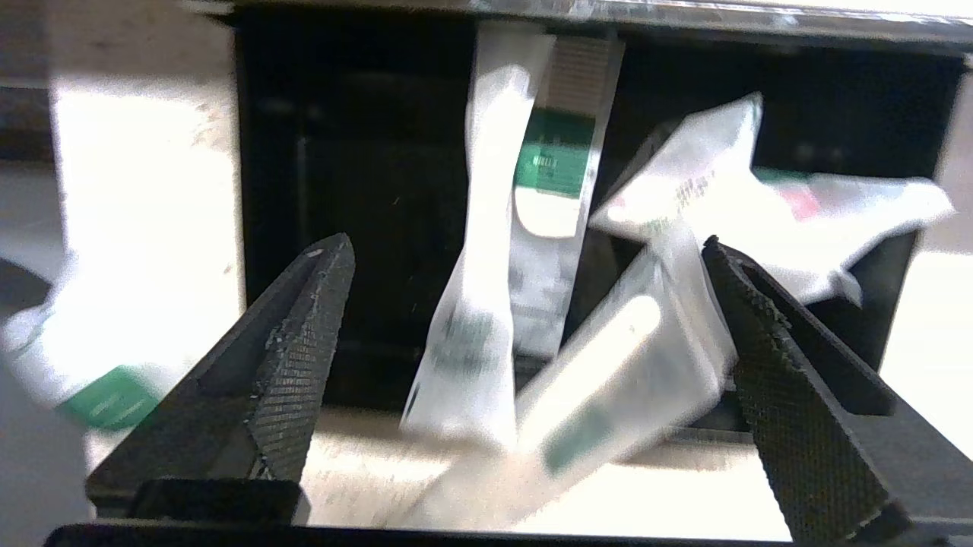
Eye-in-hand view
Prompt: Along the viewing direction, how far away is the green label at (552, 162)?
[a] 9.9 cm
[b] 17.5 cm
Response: b

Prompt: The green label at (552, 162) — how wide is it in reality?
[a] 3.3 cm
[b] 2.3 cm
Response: b

